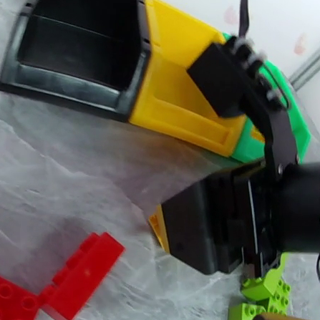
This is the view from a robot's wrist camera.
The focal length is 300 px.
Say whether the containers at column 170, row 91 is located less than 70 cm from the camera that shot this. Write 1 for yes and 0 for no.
1
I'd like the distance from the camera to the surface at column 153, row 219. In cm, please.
Estimated at 25.2 cm.
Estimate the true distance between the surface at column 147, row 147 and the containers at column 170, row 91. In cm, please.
approx 10.2 cm
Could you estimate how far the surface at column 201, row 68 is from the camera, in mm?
It's roughly 187 mm from the lens.
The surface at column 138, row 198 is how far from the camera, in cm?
That's 26.3 cm.
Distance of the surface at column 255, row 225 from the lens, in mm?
I'd estimate 152 mm.
